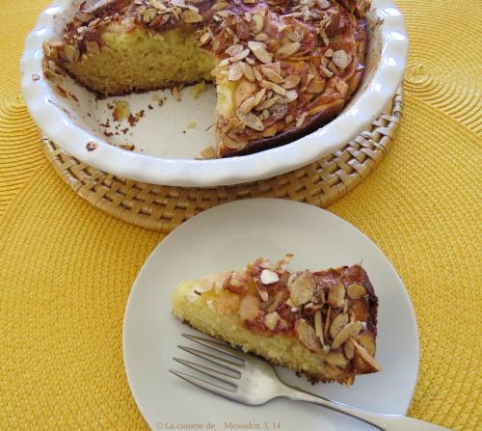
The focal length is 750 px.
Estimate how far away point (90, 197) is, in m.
0.485
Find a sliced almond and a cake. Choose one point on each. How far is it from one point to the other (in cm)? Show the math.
Sliced almond: at (319, 326), depth ≈ 39.0 cm
Cake: at (289, 315), depth ≈ 39.5 cm
Offset in the image plane ≈ 1.6 cm
Depth offset = 39.5 - 39.0 = 0.5 cm
Straight-line distance = sqrt(offset in the image plane^2 + depth offset^2) = sqrt(1.6^2 + 0.5^2) = 1.7 cm
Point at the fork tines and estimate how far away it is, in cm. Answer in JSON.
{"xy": [215, 360], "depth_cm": 40.6}
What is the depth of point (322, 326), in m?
0.391
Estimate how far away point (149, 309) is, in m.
0.419
